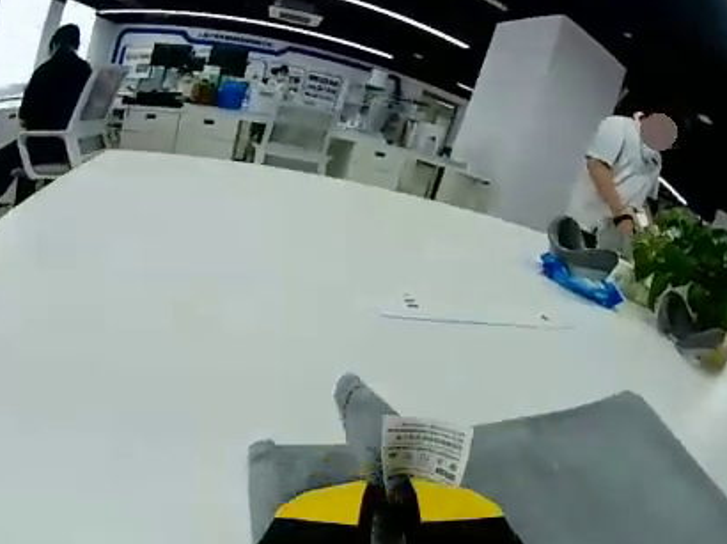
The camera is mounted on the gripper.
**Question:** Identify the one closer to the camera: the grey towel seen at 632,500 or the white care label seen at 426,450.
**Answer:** The white care label.

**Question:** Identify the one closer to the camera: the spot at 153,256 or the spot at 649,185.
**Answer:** The spot at 153,256.

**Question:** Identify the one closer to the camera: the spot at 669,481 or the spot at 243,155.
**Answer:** The spot at 669,481.

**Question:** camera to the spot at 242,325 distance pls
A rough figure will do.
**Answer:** 267 millimetres.

